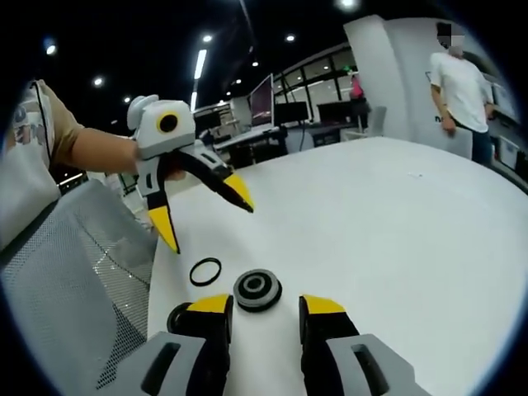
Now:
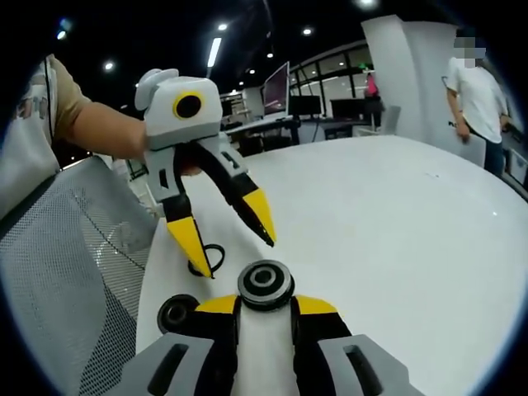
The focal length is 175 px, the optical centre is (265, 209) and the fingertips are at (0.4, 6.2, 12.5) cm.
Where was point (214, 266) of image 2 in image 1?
[212, 278]
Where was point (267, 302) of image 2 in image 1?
[258, 304]
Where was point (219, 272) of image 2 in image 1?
[216, 282]
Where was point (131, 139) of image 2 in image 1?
[124, 155]
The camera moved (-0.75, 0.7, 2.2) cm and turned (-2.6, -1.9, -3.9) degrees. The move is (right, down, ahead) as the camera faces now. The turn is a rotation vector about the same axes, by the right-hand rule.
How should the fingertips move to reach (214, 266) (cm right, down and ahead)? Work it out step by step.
Match in image 1: (212, 278)
Lens distortion: small
With the camera's turn undone = (212, 278) rotated by (2.6, 1.9, 3.9) degrees = (215, 265)
Parallax in x = 215 − 214 = 1 px, too small to triangulate
Depth by eye ≈ 16.4 cm
Right of the camera ≈ -5.1 cm
Down from the camera ≈ 5.8 cm
Offset = (right, down, depth) − fingertips = (-5.1, 5.8, 16.4) − (0.4, 6.2, 12.5) = (-5.5, -0.4, 3.9) cm
Would closing now pinch that exact spot? no
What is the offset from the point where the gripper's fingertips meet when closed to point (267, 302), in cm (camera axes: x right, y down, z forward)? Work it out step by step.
Match in image 1: (258, 304)
Lens distortion: too large to triangulate
Depth by eye ≈ 10.9 cm
Right of the camera ≈ 0.1 cm
Down from the camera ≈ 6.4 cm
Offset = (right, down, depth) − fingertips = (0.1, 6.4, 10.9) − (0.4, 6.2, 12.5) = (-0.3, 0.2, -1.6) cm
Would closing now pinch that exact spot? yes
